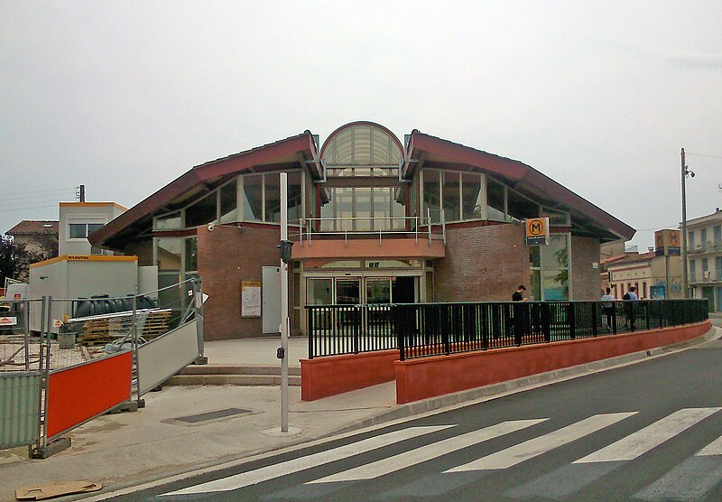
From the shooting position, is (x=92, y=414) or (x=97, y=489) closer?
(x=97, y=489)

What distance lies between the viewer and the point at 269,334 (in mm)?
23016

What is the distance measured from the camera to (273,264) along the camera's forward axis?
77.1 feet

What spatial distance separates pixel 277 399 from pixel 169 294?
4.87 meters

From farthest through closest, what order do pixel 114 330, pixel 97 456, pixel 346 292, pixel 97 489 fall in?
pixel 346 292 > pixel 114 330 > pixel 97 456 > pixel 97 489

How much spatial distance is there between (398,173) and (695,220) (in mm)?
50356

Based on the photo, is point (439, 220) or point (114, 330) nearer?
point (114, 330)

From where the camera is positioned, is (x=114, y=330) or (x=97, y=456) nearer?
(x=97, y=456)

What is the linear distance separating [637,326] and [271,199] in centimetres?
1351

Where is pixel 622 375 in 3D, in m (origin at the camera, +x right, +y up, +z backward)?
(5.53, -2.62, -13.70)

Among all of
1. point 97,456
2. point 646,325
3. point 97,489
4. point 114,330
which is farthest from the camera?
point 646,325

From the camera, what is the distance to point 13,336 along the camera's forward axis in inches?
324

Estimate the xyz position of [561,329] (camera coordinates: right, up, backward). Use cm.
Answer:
(442, -172, -1427)

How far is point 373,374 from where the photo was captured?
12.3m

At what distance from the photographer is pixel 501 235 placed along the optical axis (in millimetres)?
22188

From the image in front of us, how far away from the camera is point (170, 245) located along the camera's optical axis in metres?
25.8

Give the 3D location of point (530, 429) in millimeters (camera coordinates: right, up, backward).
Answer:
(2261, -2381, -8656)

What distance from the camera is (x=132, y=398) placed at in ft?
37.1

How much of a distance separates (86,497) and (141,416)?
425 centimetres

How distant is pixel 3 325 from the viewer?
8.17m

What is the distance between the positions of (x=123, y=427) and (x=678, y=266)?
65.2 metres

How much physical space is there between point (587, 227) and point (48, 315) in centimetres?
2239

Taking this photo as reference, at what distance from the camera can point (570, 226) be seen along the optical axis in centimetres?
2528
